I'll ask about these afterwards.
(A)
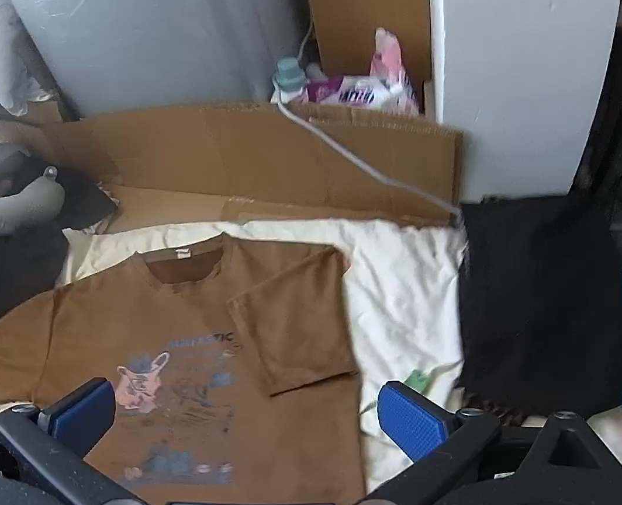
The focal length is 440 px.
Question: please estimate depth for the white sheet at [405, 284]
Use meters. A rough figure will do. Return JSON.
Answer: {"value_m": 0.70}

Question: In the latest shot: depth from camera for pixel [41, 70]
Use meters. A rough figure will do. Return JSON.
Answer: {"value_m": 0.75}

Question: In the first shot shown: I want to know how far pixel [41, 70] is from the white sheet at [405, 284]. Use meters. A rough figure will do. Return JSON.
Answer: {"value_m": 0.86}

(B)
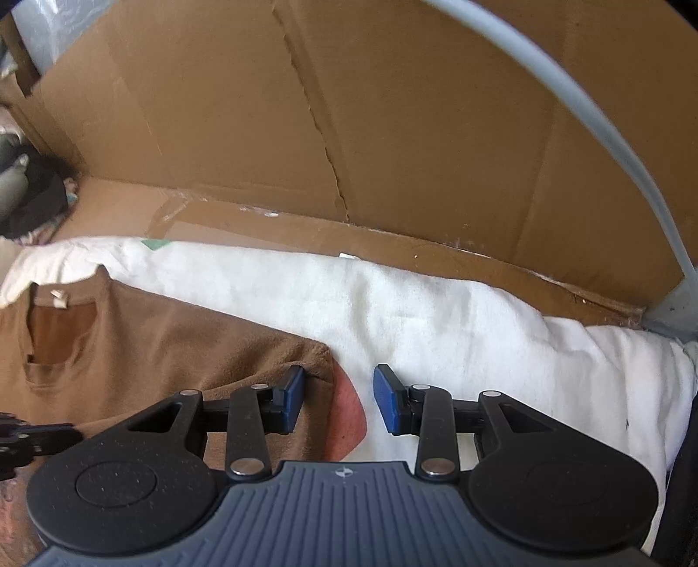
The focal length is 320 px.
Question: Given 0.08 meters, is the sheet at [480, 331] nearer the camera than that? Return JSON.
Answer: {"value": false}

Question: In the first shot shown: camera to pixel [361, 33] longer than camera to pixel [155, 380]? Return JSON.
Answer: {"value": true}

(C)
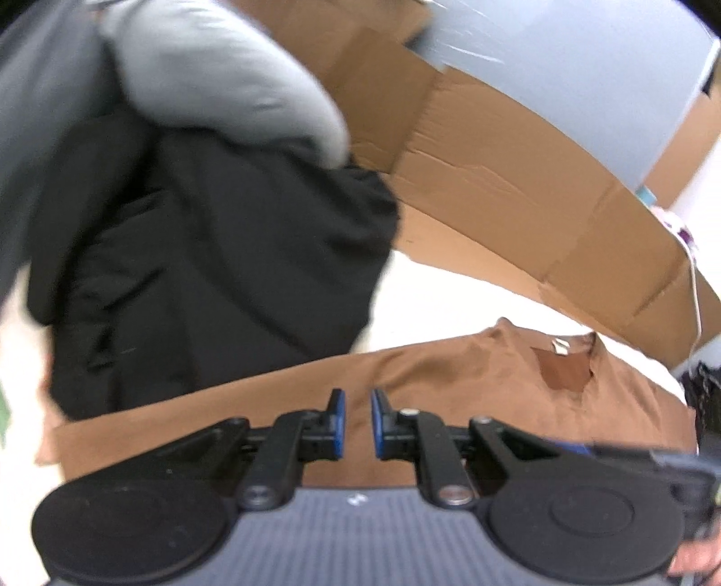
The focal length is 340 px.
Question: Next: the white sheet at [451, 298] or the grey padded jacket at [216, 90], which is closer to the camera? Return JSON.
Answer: {"value": "grey padded jacket"}

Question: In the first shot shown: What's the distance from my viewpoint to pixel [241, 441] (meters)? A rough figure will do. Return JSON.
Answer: {"value_m": 0.58}

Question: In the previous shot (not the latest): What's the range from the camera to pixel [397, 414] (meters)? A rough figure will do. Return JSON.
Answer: {"value_m": 0.10}

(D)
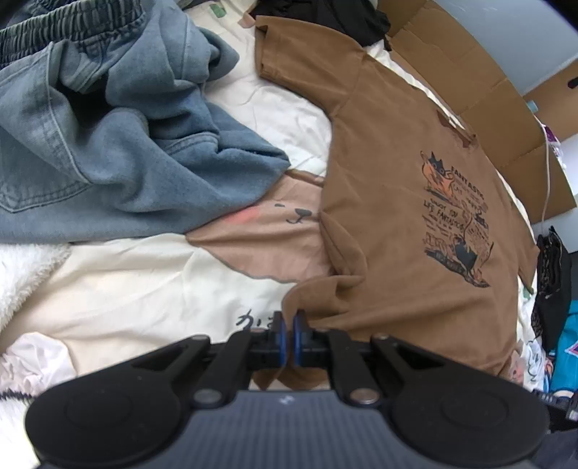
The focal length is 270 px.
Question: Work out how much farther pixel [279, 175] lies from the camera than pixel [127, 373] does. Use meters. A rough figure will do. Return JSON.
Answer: {"value_m": 0.18}

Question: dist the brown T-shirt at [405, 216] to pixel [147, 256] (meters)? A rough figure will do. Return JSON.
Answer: {"value_m": 0.29}

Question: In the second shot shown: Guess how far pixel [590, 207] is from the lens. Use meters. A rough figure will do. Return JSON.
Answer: {"value_m": 0.13}

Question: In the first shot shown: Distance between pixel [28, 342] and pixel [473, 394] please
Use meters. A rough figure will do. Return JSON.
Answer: {"value_m": 0.80}

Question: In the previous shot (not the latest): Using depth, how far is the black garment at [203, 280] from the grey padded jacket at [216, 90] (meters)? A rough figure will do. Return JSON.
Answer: {"value_m": 0.12}

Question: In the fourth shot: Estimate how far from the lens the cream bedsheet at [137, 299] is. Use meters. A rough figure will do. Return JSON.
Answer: {"value_m": 0.18}

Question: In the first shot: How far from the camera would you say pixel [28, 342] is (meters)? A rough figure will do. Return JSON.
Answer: {"value_m": 0.71}

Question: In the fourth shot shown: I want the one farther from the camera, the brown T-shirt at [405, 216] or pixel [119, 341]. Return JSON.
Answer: {"value": "brown T-shirt at [405, 216]"}

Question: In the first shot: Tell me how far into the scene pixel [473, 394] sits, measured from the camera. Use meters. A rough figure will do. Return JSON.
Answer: {"value_m": 0.55}

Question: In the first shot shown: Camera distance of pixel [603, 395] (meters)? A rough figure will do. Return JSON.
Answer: {"value_m": 0.50}

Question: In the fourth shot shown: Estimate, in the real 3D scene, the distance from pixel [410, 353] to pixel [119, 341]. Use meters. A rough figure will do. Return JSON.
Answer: {"value_m": 0.19}

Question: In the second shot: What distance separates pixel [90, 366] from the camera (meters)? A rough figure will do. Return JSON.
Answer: {"value_m": 0.19}

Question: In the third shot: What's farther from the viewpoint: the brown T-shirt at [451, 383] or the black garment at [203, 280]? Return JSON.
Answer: {"value": "brown T-shirt"}

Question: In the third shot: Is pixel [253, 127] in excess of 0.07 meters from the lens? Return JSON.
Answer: {"value": true}

